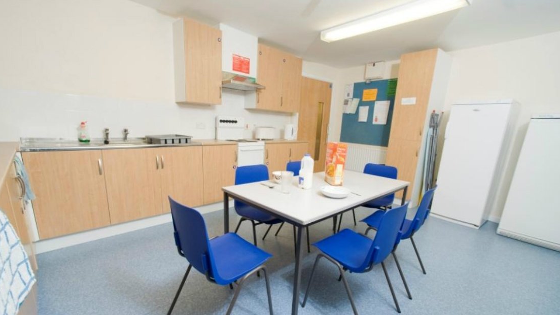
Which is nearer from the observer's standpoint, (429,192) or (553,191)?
(429,192)

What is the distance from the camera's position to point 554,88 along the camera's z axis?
2.73 m

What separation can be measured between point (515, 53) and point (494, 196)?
2.02 m

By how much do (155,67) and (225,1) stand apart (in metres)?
1.20

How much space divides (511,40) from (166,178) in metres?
4.92

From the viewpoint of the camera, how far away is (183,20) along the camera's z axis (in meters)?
2.54

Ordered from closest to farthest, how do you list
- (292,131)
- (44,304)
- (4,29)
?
1. (44,304)
2. (4,29)
3. (292,131)

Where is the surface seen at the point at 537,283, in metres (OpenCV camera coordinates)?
(2.27, 1.11, 1.91)

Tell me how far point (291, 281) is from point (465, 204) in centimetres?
277

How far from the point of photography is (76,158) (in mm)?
1959

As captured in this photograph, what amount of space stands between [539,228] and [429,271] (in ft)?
5.82

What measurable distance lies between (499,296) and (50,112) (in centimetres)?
439

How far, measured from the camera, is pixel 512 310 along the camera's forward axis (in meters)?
1.60

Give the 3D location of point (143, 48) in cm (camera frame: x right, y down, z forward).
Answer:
(-167, -133, 257)

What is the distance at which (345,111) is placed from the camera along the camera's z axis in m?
4.85

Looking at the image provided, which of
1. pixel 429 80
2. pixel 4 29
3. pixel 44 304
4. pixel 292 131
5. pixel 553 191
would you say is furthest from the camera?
pixel 292 131

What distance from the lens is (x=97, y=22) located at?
2.27 metres

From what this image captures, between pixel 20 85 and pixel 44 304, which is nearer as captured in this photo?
pixel 44 304

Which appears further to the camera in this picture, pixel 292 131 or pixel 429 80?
pixel 292 131

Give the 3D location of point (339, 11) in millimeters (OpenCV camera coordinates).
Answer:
(683, -1686, 2453)

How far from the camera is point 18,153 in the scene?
1.69m

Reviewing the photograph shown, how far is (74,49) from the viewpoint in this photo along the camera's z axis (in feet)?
7.19

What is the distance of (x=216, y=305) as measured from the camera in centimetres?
152
